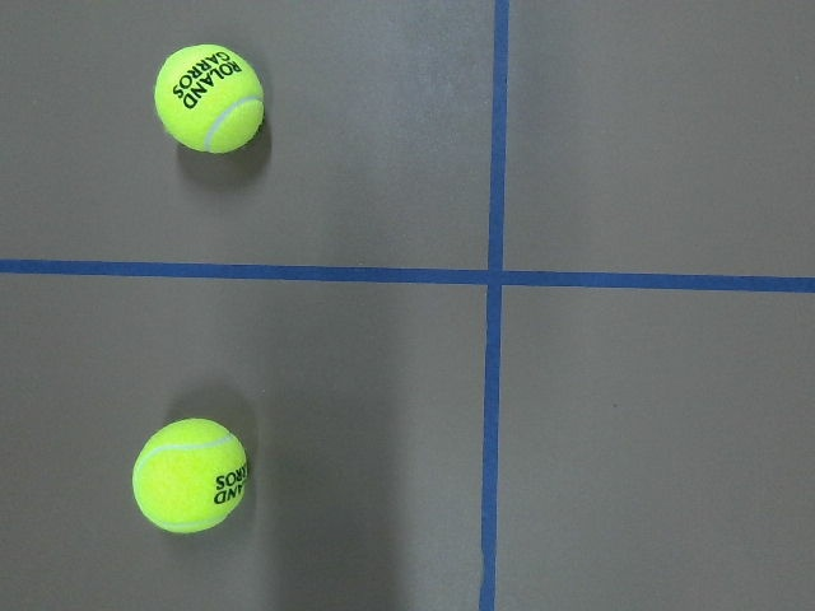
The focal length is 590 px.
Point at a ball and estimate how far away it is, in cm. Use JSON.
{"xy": [208, 88], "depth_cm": 36.5}
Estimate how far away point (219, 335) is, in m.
0.41
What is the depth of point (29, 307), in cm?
42.5
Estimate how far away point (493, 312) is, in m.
0.40
